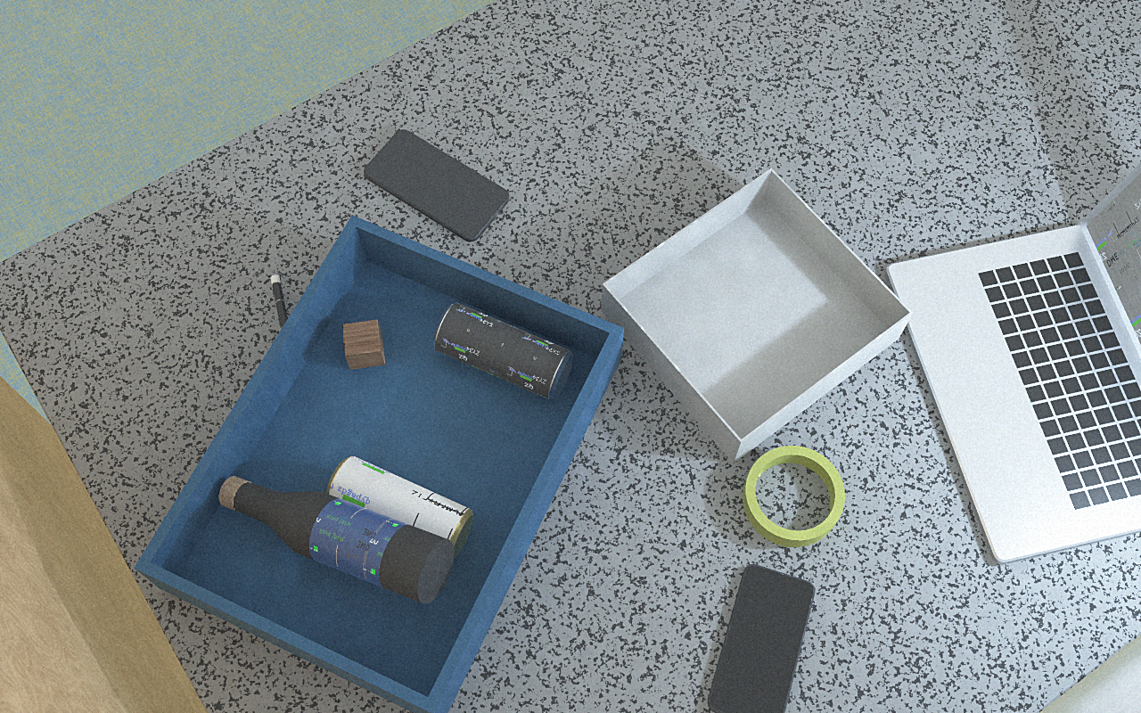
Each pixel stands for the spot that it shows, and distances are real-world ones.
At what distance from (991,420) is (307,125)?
794 millimetres

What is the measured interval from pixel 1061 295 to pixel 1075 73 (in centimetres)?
29.7

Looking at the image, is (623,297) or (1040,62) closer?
(623,297)

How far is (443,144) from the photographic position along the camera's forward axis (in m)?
1.395

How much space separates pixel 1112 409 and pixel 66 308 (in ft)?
3.507

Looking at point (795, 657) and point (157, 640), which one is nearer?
point (795, 657)

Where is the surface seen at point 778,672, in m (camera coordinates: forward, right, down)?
(1.151, 0.190, 0.288)

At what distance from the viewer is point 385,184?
4.475 feet

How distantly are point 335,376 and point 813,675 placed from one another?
548 mm

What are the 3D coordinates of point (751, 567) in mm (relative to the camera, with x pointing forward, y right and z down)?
(1191, 171, 199)

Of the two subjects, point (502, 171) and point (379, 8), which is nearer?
point (502, 171)

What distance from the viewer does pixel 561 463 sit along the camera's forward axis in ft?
3.887

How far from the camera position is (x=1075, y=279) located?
1311mm

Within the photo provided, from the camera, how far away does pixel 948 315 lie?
4.249 ft

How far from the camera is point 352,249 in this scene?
4.202 feet

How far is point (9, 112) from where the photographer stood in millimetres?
2466

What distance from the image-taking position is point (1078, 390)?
1260 millimetres
